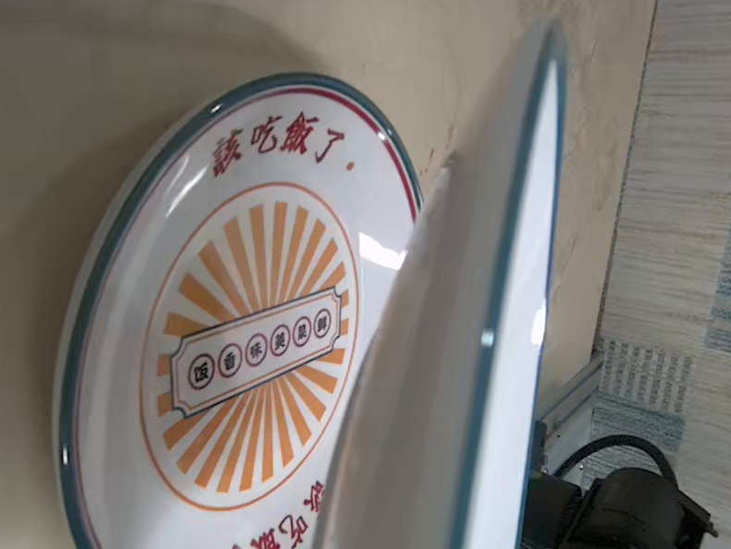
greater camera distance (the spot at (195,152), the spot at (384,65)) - The spot at (384,65).
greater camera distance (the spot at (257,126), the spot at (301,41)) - The spot at (301,41).
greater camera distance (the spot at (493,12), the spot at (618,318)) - The spot at (618,318).
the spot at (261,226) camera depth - 230 mm.
